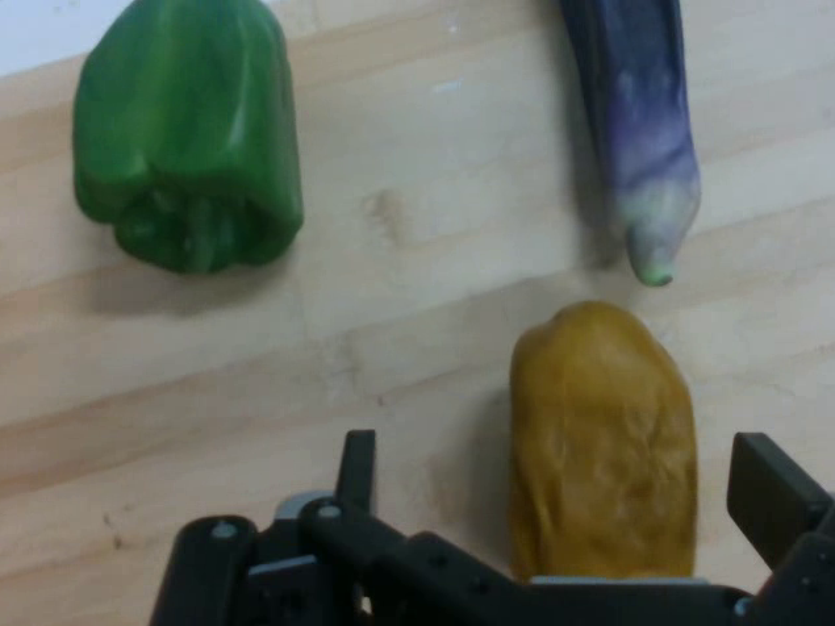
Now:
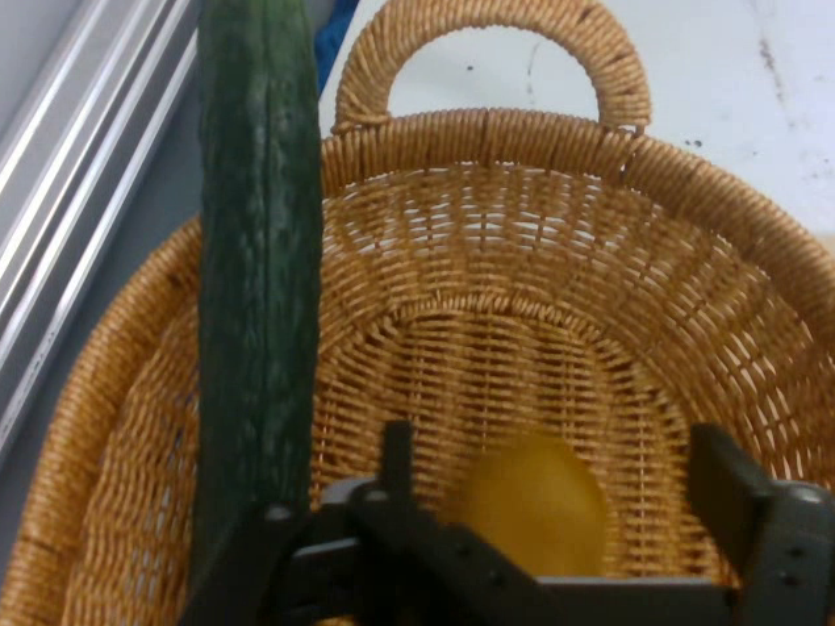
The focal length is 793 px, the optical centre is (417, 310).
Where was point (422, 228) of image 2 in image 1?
out of view
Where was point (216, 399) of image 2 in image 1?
out of view
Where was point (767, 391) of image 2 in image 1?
out of view
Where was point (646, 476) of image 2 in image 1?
out of view
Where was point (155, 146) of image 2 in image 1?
out of view
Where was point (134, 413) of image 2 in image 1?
out of view
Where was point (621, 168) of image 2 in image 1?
out of view
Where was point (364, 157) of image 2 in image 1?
out of view
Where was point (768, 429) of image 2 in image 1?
out of view
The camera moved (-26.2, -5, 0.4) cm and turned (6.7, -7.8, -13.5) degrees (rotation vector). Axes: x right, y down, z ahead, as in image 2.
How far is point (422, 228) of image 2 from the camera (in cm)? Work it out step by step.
Same point in image 1: out of view, so can't triangulate
Estimated depth ≈ 31.7 cm
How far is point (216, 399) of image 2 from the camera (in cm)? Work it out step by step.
Same point in image 1: out of view, so can't triangulate
Estimated depth ≈ 23.5 cm
